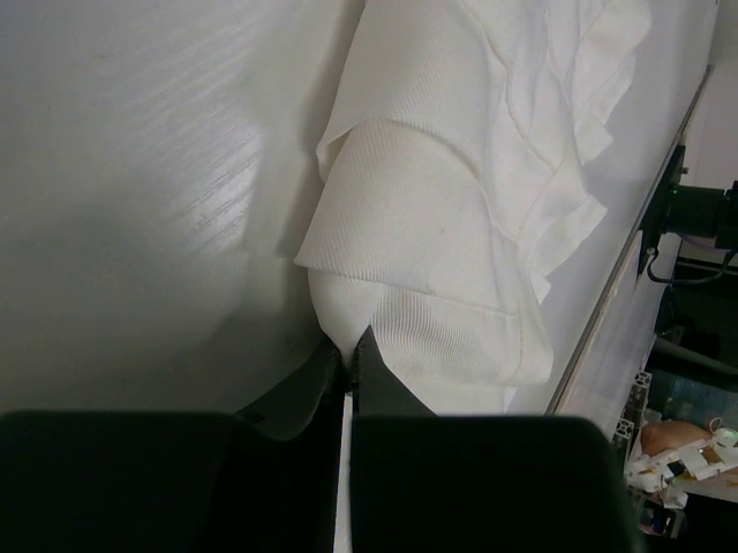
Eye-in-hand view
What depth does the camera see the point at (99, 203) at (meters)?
about 0.09 meters
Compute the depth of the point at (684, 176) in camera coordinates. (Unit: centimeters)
about 70 centimeters
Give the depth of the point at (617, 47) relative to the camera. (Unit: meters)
about 0.26 meters
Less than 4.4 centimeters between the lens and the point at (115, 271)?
no
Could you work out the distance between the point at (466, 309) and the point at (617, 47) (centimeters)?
about 20 centimeters
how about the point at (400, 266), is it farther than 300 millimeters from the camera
no
